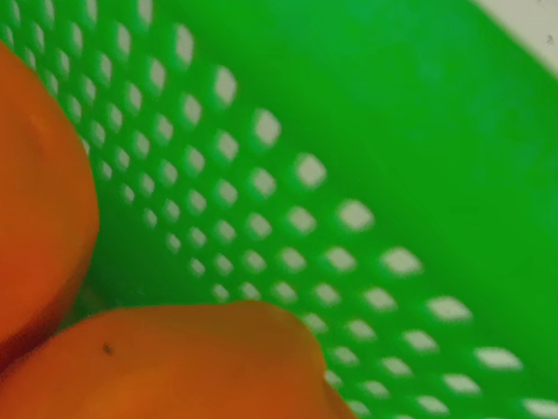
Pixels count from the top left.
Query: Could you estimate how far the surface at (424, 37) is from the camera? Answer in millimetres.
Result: roughly 70 millimetres
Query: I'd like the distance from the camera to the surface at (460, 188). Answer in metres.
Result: roughly 0.071 metres
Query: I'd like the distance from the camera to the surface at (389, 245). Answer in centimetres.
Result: roughly 8.3 centimetres
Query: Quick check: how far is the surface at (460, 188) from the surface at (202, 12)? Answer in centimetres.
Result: roughly 3.5 centimetres
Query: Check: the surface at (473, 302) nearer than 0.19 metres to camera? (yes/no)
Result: yes
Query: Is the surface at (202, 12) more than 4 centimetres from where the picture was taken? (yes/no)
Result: yes
